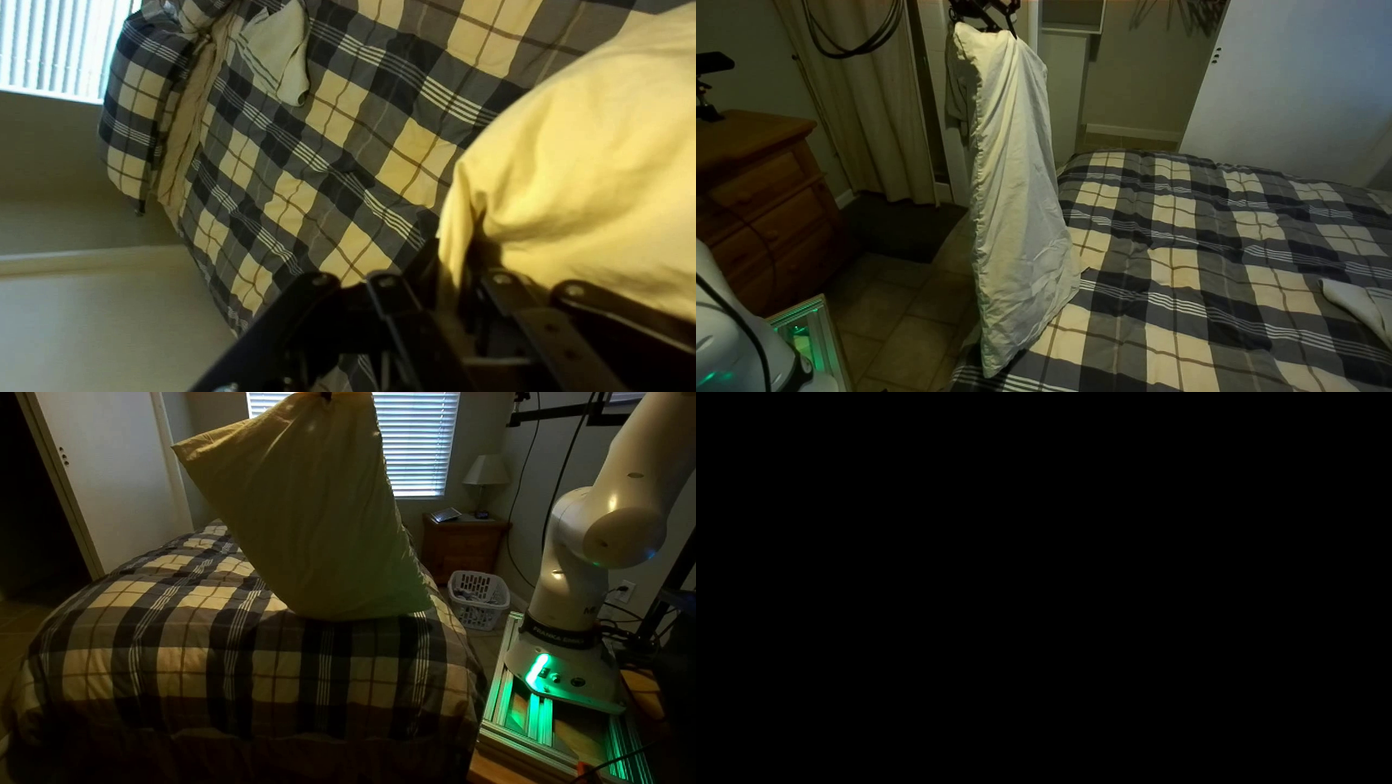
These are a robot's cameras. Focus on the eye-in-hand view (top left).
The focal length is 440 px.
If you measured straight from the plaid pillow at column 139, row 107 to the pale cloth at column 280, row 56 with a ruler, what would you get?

0.58 m

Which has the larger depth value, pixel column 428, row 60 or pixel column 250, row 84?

Pixel column 250, row 84

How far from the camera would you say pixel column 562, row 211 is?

0.12 m

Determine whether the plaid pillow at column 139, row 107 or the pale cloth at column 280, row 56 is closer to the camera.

The pale cloth

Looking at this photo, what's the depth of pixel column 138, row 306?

1.62 m

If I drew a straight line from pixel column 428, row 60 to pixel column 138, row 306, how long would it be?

1.35 m

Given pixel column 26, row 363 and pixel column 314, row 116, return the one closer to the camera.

Pixel column 314, row 116

